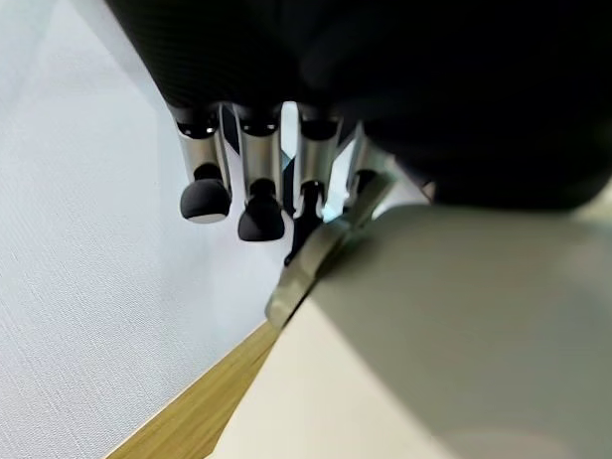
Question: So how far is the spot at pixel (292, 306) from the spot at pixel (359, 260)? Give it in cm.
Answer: Approximately 1.8 cm.

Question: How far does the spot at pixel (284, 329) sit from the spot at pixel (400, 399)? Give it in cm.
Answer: ~2.9 cm

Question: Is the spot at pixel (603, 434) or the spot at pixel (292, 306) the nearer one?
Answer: The spot at pixel (603, 434) is closer.

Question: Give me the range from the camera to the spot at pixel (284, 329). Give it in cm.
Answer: 6.8 cm.

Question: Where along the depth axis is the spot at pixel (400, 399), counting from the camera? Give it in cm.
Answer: 4.7 cm.

